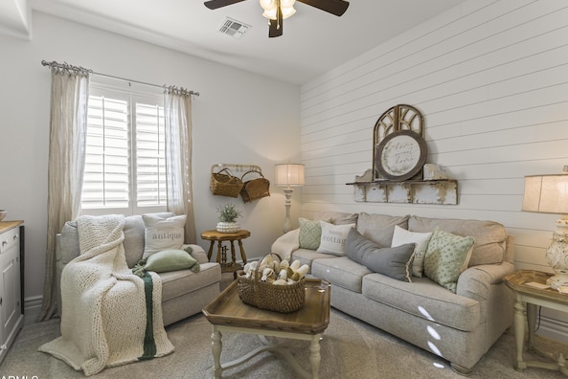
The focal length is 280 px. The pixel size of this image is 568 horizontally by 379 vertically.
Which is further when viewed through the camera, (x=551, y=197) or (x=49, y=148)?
(x=49, y=148)

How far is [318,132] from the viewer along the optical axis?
14.4 feet

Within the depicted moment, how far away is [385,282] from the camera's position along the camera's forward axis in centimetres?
230

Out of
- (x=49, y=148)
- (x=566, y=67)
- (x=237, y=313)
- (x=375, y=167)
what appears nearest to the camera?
(x=237, y=313)

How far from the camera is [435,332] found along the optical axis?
6.48ft

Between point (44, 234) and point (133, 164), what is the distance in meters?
1.08

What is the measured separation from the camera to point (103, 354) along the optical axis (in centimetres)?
183

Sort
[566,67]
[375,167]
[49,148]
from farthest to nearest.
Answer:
[375,167] > [49,148] > [566,67]

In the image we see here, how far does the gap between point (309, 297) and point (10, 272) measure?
92.9 inches

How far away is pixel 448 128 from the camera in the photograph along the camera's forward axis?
9.45 feet

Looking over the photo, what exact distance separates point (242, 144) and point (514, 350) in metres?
3.58

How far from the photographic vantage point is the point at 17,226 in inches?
91.5

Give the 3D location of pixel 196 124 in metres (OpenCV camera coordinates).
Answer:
(-1.15, -0.85, 3.63)

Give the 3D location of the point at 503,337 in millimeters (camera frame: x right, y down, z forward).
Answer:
(1838, 1243, 2353)

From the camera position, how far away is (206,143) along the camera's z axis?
12.2ft

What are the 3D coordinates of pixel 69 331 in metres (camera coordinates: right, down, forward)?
(-1.65, 1.09, 2.06)

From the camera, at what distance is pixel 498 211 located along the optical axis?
254 cm

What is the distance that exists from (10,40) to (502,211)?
4.79 meters

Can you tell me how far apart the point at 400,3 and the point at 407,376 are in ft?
10.4

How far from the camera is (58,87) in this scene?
2.68m

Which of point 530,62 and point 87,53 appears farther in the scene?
point 87,53

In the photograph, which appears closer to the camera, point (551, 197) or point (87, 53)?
point (551, 197)

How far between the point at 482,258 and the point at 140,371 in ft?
8.91
